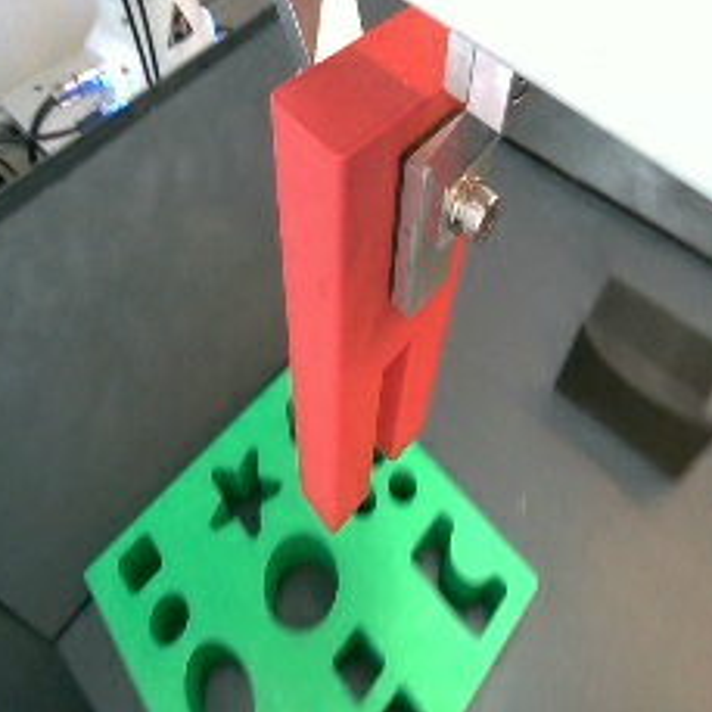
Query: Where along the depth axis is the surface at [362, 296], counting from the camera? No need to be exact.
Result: Estimated at 6 in.
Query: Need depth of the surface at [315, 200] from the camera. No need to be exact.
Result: Somewhere near 5 in.
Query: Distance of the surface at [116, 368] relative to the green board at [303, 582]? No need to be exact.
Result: 8 in or so.
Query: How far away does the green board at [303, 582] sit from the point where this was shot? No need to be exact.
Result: I'd estimate 15 in.
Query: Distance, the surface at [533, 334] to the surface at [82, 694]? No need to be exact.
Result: 18 in
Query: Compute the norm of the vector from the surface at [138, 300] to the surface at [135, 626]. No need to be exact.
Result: About 7 in apart.
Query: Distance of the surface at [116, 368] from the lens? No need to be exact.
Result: Roughly 15 in from the viewpoint.
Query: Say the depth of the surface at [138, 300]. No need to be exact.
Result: About 16 in from the camera.
